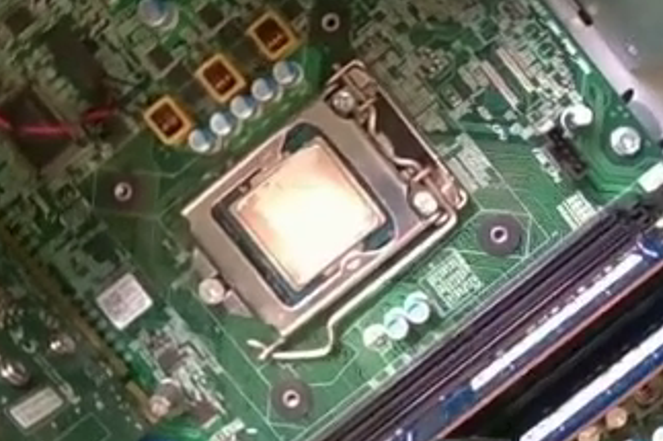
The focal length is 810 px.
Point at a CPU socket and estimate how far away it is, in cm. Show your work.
Position in the image: (343, 197)
Edges: (229, 305), (419, 133)
Span in pixels = sqrt((419 - 229)**2 + (305 - 133)**2) = 256 px
True span ~ 7.1 cm
Distance = focal length * true span / span in pixels = 810 * 7.1 / 256 = 22.5 cm
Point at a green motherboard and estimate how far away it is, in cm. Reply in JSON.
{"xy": [278, 122], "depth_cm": 22.3}
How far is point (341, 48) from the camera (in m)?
0.224
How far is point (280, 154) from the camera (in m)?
0.221
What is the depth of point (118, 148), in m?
0.227
